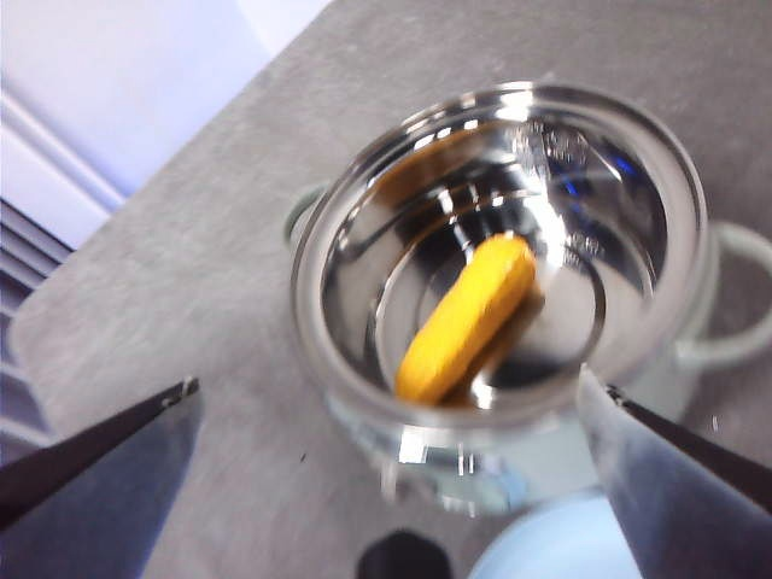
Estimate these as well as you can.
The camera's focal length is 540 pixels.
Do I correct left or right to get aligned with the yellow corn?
right

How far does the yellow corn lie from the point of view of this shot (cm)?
approximately 33.9 centimetres

